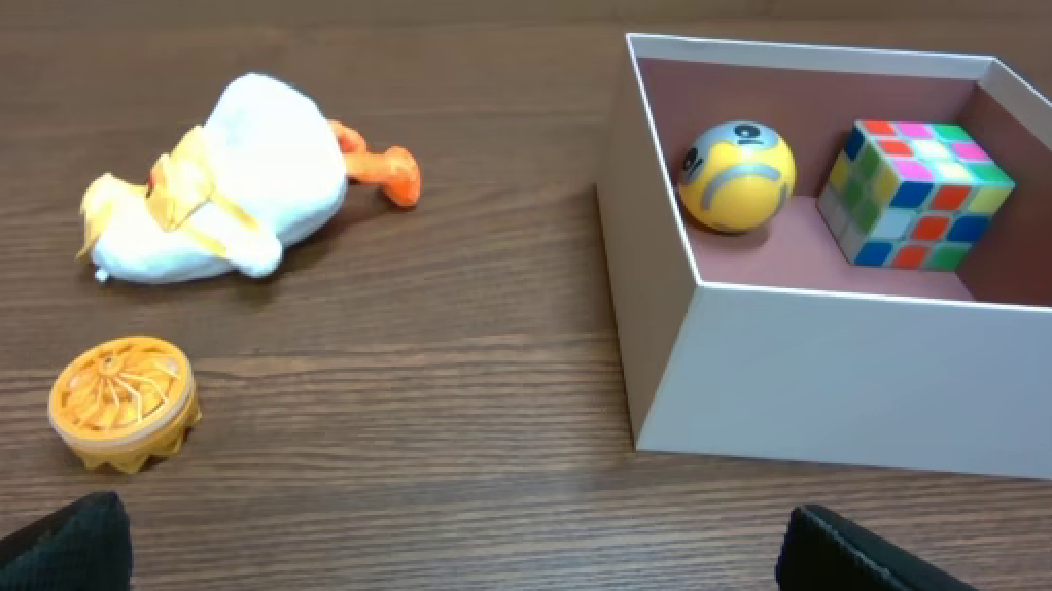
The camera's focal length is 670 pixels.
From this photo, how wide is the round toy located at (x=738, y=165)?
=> That'd be about 5.7 centimetres.
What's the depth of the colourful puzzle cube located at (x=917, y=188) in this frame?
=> 32.1 centimetres from the camera.
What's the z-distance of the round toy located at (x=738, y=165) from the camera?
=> That's 33.4 centimetres.
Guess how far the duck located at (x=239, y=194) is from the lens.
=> Roughly 30.2 centimetres from the viewpoint.
